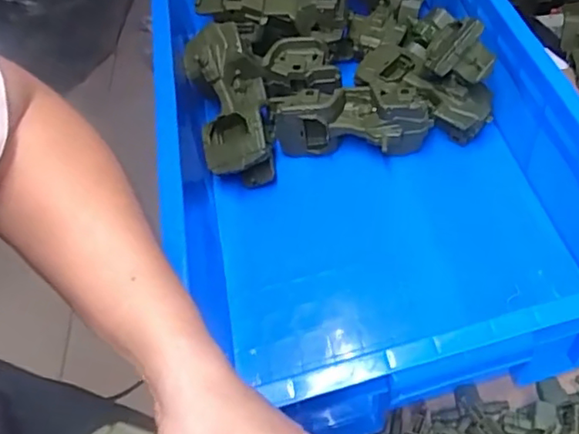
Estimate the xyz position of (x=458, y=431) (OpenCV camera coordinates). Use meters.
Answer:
(0.143, 0.180, 0.481)

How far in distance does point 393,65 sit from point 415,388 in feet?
1.428

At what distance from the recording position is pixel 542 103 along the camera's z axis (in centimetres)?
54.4

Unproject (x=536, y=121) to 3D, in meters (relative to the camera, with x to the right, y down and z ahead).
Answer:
(0.262, -0.102, 0.568)

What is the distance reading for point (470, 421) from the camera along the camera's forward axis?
0.483 metres

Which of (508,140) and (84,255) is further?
(508,140)

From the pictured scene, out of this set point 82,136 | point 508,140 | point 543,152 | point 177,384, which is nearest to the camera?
point 177,384

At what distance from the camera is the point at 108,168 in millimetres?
358

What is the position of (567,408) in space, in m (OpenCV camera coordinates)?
(0.241, 0.167, 0.478)

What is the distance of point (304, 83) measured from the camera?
718mm

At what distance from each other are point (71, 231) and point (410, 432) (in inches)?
12.69

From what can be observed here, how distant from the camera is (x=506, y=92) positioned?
0.616 meters

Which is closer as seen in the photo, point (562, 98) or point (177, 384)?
point (177, 384)

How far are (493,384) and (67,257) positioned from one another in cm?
37.7

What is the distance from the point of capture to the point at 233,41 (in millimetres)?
658

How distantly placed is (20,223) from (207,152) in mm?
334

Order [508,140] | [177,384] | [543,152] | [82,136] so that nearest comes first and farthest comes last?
[177,384]
[82,136]
[543,152]
[508,140]

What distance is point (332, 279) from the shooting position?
0.609 meters

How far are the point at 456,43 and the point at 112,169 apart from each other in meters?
0.410

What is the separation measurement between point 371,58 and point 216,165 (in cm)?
24.9

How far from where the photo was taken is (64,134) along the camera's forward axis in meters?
0.360

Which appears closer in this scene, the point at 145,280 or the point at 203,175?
the point at 145,280

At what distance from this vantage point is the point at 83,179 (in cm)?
34.4
